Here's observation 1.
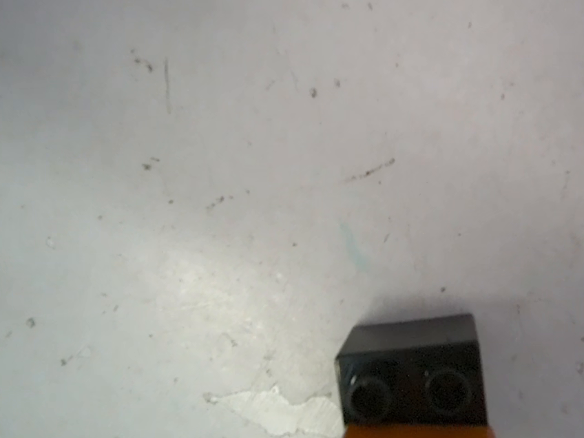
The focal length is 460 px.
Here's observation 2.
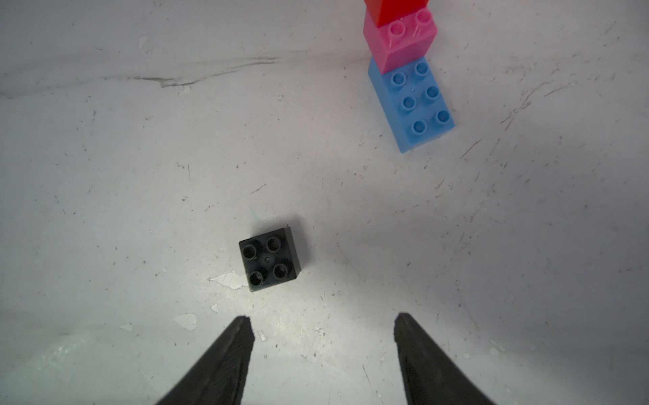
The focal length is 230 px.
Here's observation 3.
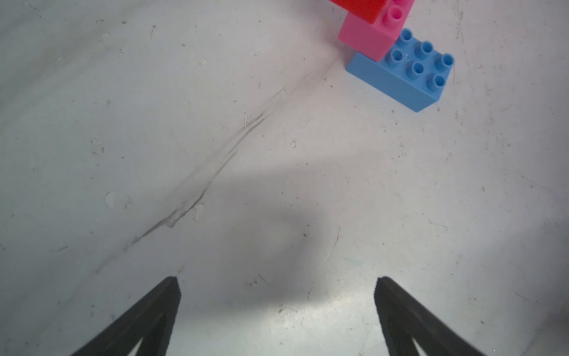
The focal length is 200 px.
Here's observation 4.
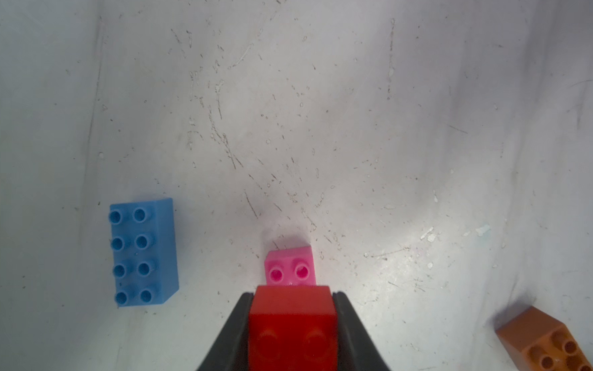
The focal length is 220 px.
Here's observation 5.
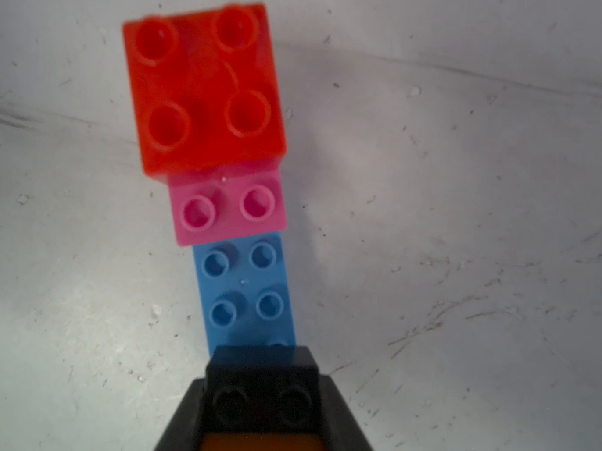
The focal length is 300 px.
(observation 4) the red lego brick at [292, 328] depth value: 8.2 centimetres
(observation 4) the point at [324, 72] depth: 15.8 centimetres
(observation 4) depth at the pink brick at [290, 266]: 14.5 centimetres
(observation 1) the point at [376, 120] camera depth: 11.2 centimetres
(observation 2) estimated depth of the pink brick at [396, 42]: 13.2 centimetres
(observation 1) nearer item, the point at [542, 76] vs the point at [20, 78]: The point at [542, 76]
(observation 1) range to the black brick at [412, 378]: 9.6 centimetres
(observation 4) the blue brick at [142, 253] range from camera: 14.7 centimetres
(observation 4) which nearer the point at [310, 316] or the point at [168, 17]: The point at [310, 316]
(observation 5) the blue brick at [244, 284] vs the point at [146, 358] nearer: The blue brick at [244, 284]
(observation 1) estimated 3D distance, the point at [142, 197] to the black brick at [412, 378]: 8.1 centimetres
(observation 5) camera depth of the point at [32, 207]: 10.8 centimetres
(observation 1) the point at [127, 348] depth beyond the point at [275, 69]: 2.0 centimetres
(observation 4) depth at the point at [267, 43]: 15.9 centimetres
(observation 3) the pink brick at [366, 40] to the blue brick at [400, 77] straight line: 3.4 centimetres
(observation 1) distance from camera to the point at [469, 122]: 10.5 centimetres
